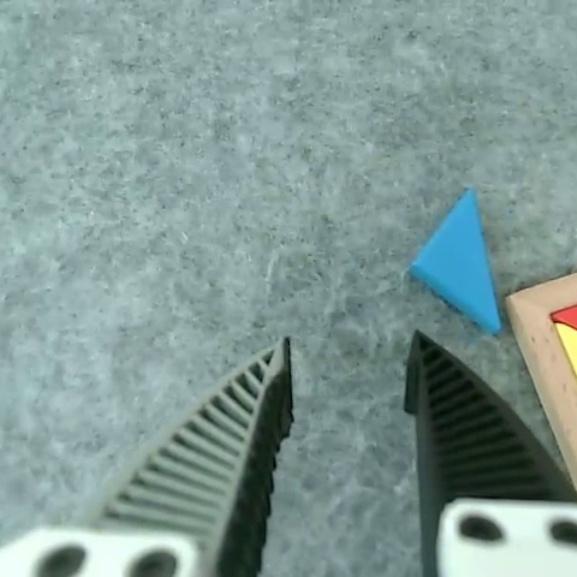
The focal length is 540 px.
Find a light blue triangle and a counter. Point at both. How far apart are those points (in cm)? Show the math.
Light blue triangle: pixel (457, 257), depth ≈ 16.4 cm
Counter: pixel (147, 168), depth ≈ 16.9 cm
Gap in the image plane ≈ 9.9 cm
Depth gap = 16.9 − 16.4 = 0.5 cm
Straight-line distance = √(gap in the image plane² + depth gap²) = √(9.9² + 0.5²) = 9.9 cm
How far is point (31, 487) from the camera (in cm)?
14.3
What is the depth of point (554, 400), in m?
0.16
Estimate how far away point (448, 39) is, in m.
0.19
